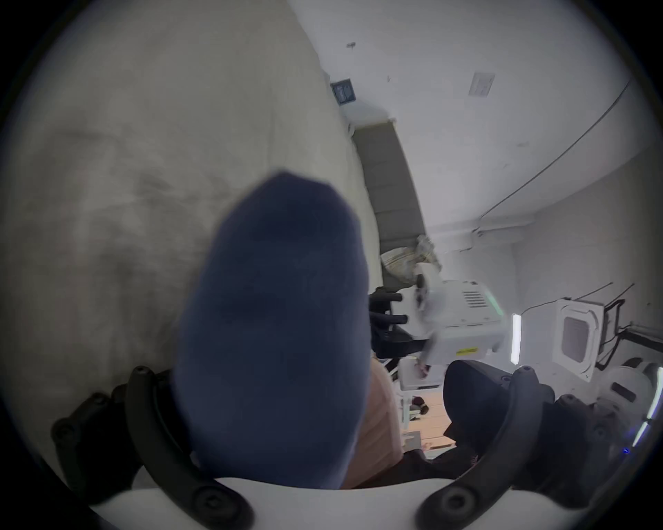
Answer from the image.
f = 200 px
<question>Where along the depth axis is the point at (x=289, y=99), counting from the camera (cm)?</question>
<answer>19.2</answer>
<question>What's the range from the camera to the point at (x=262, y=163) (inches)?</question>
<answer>5.2</answer>
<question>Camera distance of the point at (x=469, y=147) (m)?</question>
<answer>1.324</answer>
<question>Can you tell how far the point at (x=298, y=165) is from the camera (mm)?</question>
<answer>200</answer>
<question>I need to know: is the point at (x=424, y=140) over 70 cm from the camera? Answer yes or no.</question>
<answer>yes</answer>
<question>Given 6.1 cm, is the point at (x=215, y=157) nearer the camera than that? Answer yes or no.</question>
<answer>no</answer>
